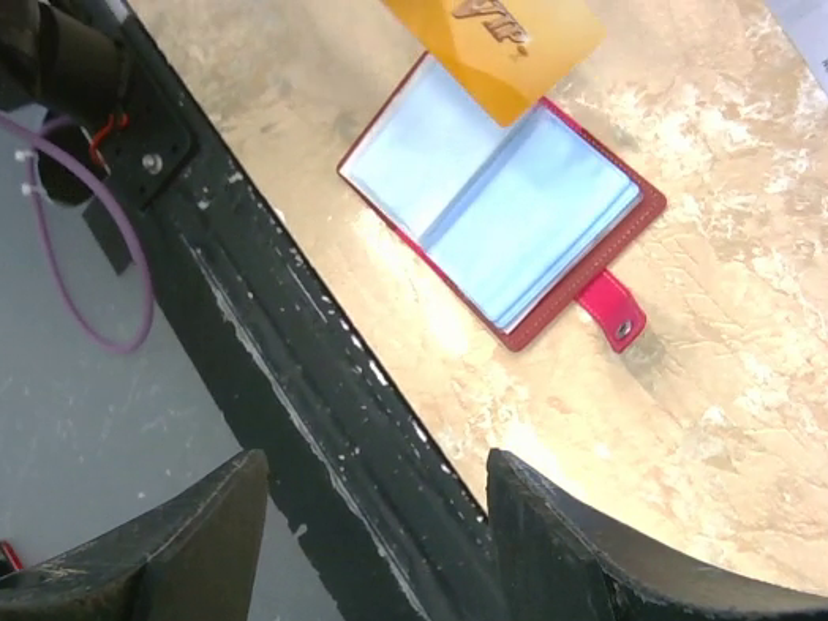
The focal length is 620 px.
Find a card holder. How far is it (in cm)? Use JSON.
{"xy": [414, 204], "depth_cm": 34.5}
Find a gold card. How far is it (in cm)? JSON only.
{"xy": [504, 48], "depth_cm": 24.6}
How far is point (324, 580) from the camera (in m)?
0.38
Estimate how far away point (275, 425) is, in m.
0.40
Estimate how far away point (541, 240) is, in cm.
31.2
